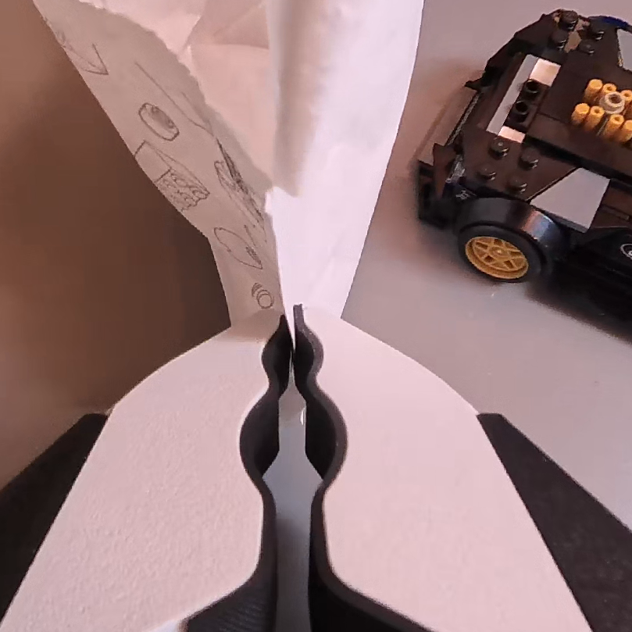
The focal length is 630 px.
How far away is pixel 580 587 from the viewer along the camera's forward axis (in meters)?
0.070

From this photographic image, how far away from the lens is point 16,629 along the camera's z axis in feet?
0.206

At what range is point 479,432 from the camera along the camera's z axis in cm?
9.2

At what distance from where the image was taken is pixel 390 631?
65mm

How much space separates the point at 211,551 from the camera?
2.84 inches

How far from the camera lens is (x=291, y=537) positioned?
155mm

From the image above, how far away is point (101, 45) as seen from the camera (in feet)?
0.302

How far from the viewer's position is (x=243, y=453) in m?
0.088

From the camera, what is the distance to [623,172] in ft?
0.527

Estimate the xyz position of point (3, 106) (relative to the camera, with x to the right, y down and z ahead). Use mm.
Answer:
(-104, -68, 211)
